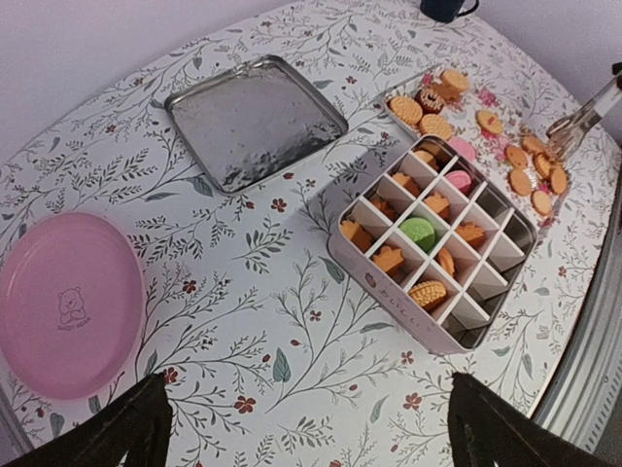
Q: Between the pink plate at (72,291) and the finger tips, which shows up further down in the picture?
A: The finger tips.
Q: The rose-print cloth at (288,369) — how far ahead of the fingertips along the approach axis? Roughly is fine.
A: Roughly 14 centimeters.
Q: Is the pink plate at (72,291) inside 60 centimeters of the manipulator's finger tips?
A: Yes.
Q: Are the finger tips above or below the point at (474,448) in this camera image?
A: Above.
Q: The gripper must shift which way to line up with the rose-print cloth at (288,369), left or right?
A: Left.
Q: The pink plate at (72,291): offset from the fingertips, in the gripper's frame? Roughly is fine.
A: 25 centimeters to the left; 10 centimeters down; 17 centimeters forward.
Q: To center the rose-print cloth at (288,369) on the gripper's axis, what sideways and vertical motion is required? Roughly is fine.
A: 2 centimeters to the left; 16 centimeters down.
